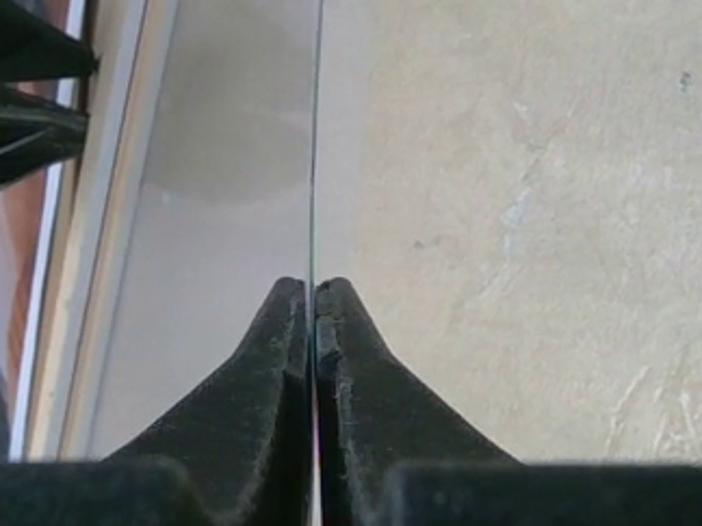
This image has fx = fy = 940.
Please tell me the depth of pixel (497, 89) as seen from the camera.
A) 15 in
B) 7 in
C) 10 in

C) 10 in

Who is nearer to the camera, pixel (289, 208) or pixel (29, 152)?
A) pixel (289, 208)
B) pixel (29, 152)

A) pixel (289, 208)

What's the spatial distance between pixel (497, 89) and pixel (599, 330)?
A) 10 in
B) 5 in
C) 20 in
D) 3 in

D) 3 in

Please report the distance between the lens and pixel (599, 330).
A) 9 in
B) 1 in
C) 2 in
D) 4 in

A) 9 in

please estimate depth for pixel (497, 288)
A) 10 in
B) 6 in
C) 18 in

A) 10 in

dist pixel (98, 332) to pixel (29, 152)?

4 in

